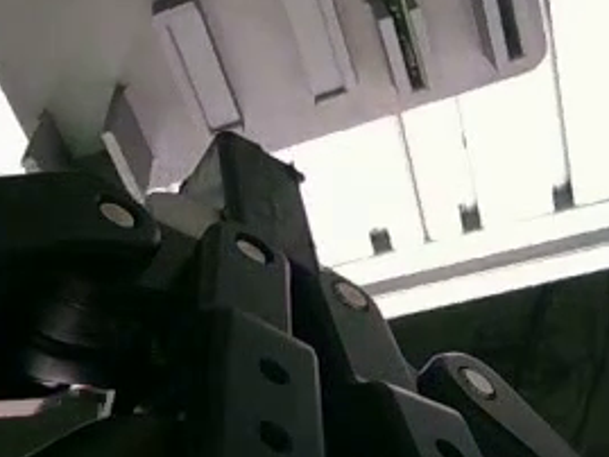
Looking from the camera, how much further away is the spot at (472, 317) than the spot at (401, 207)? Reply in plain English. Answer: Behind the spot at (401, 207), at a greater camera distance, sits the spot at (472, 317), by 104.2 centimetres.
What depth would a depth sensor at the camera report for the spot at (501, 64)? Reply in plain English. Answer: The depth of the spot at (501, 64) is 33.8 centimetres.
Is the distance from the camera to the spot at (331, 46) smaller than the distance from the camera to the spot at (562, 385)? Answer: Yes.
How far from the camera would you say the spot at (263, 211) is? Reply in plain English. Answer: Measured from the camera, the spot at (263, 211) is 14.6 centimetres away.
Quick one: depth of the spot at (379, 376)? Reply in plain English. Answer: Along the camera's viewing axis, the spot at (379, 376) is 11.6 centimetres out.
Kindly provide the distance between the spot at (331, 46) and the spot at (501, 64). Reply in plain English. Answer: Between the spot at (331, 46) and the spot at (501, 64), the distance is 6.2 centimetres.
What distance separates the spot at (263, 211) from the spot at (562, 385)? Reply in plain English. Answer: The spot at (263, 211) and the spot at (562, 385) sit about 146.8 centimetres from each other.
